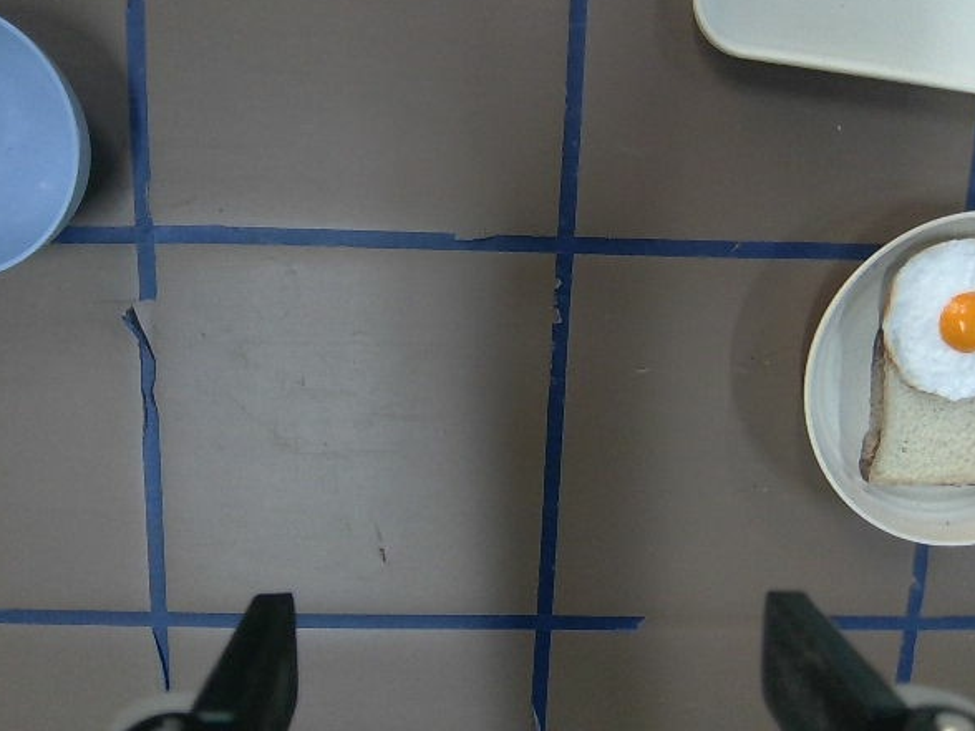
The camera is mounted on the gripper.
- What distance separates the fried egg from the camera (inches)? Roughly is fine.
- 17 inches
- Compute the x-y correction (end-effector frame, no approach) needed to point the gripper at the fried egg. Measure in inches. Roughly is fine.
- 10 inches to the right, 1 inch up
